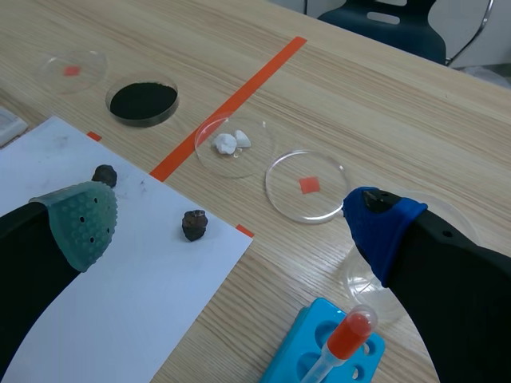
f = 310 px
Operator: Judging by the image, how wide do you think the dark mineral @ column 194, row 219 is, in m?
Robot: From the image, the width of the dark mineral @ column 194, row 219 is estimated at 0.022 metres.
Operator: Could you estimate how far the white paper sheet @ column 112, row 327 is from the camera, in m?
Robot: The estimated depth of the white paper sheet from the camera is 0.255 metres.
